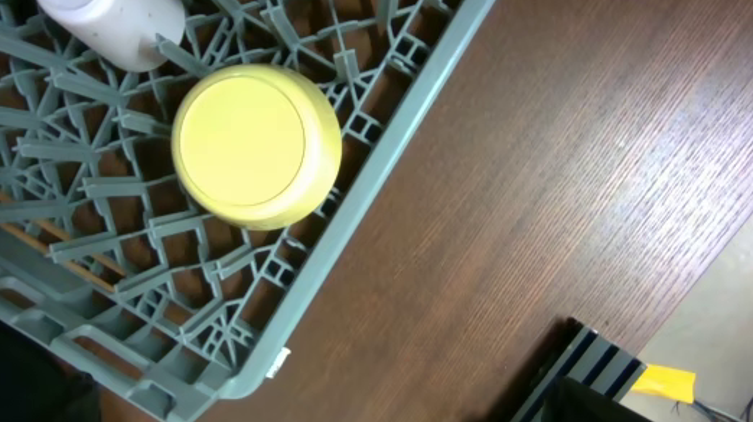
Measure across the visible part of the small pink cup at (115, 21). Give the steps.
True size ≈ 9.0 cm
Edges: (56, 21), (185, 21)
Size in pixels = 185 − 56 = 129 px
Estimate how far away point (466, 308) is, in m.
0.384
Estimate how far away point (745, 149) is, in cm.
34.7
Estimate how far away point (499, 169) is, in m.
0.368
